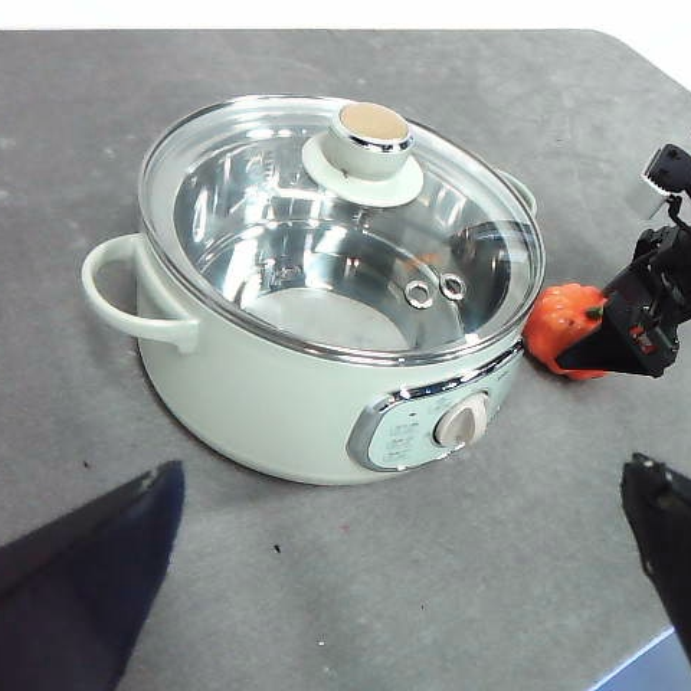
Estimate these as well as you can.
lateral gap to the orange pumpkin seen at (566, 313) (cm; positive means right) = +12.4
the lid seen at (359, 262) left/right of gripper = left
